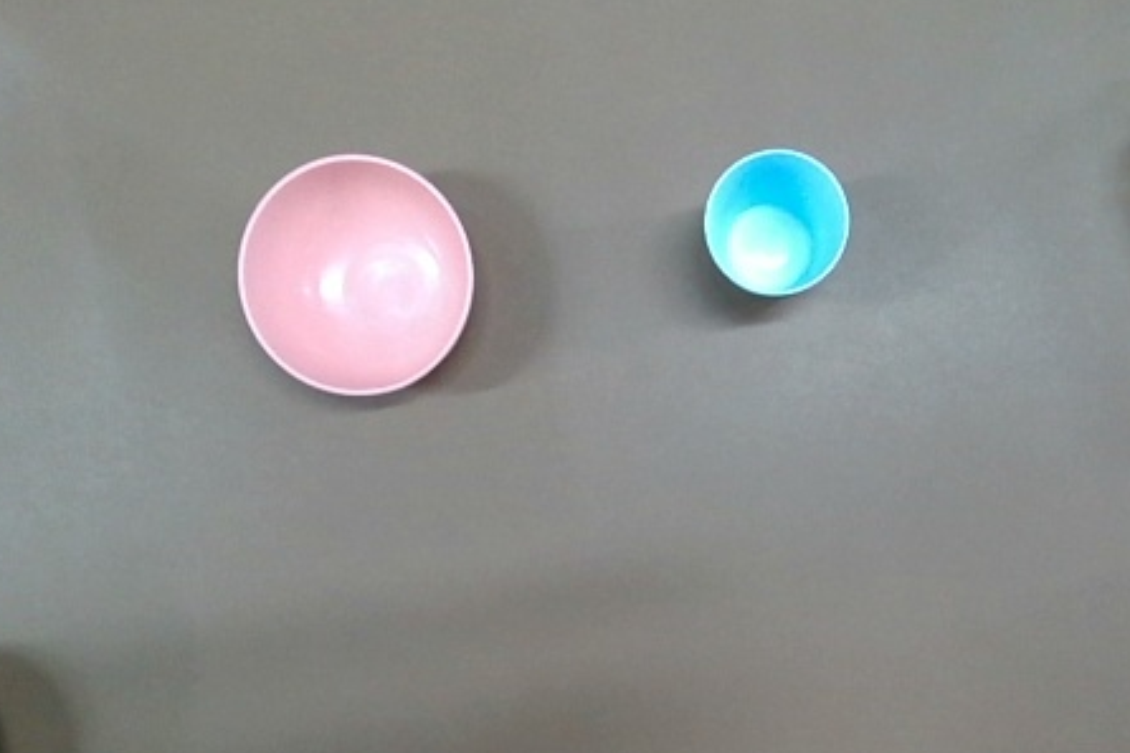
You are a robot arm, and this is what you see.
Question: Measure the width of the blue bowl at (779, 209) from the image.
Answer: 8 cm

